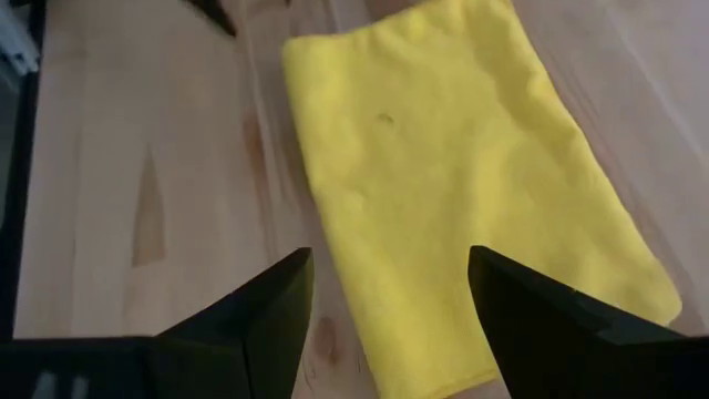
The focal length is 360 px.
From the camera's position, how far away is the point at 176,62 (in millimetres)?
349

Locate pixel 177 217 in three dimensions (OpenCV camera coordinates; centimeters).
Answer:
(-14.9, 1.4, 29.4)

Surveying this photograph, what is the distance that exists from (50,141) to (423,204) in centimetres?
35.6

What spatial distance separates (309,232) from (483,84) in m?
0.18

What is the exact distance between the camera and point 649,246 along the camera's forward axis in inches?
9.41

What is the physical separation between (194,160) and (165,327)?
0.450 ft

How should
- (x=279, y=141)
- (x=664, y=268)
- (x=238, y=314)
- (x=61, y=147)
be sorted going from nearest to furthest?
(x=238, y=314)
(x=664, y=268)
(x=279, y=141)
(x=61, y=147)

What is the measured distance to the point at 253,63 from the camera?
1.097ft

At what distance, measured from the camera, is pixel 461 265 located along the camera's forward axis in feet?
0.82

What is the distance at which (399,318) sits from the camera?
0.791 feet

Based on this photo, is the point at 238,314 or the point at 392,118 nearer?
the point at 238,314

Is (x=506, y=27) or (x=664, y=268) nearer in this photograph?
(x=664, y=268)

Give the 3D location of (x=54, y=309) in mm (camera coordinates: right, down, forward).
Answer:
(-243, 87, 283)

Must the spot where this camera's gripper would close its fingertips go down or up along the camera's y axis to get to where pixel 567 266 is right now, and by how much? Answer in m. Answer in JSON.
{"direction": "down", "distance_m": 0.026}

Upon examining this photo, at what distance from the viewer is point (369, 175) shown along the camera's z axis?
0.911 feet

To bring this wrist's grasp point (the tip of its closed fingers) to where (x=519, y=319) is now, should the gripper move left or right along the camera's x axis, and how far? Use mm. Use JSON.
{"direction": "right", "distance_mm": 24}

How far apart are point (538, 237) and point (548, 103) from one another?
0.356 feet

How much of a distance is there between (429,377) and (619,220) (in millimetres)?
170

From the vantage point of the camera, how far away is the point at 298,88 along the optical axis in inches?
11.93

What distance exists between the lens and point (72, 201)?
314mm

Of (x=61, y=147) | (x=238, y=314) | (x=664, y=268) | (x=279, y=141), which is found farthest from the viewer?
(x=61, y=147)

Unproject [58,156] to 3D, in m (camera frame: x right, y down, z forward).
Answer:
(-0.282, -0.042, 0.332)

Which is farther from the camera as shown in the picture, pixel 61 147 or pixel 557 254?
pixel 61 147

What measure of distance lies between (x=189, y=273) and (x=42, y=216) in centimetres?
15.8

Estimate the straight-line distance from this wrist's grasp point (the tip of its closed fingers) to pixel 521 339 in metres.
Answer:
0.04

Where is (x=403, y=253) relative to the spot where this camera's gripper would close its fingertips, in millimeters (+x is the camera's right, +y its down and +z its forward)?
(22, 19, 148)

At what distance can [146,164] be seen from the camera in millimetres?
315
